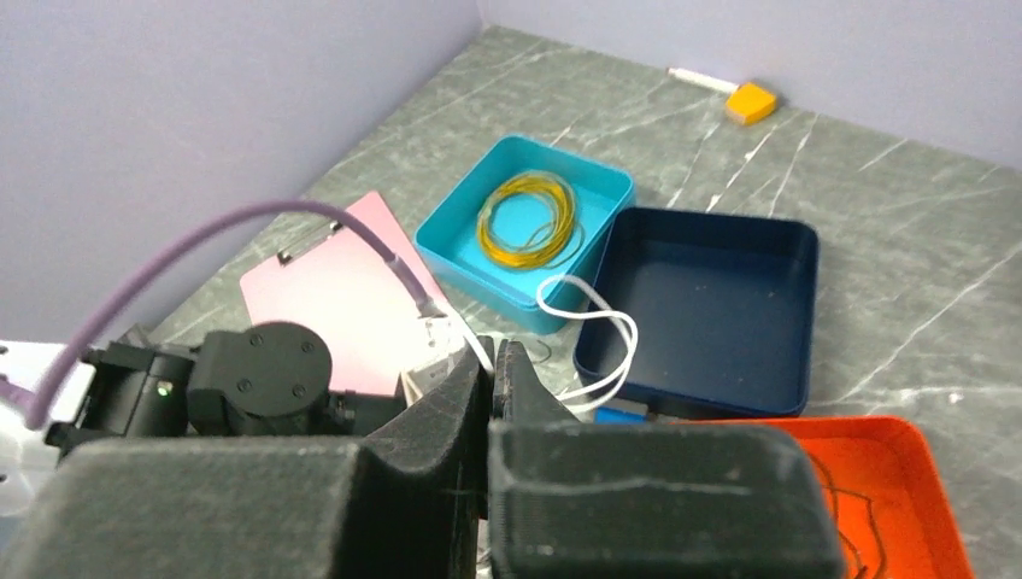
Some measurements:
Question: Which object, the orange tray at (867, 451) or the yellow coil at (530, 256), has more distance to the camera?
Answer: yellow coil

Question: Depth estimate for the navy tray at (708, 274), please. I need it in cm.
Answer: 51.8

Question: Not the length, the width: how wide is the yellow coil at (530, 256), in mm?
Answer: 117

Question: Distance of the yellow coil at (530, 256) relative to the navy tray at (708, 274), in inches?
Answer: 7.3

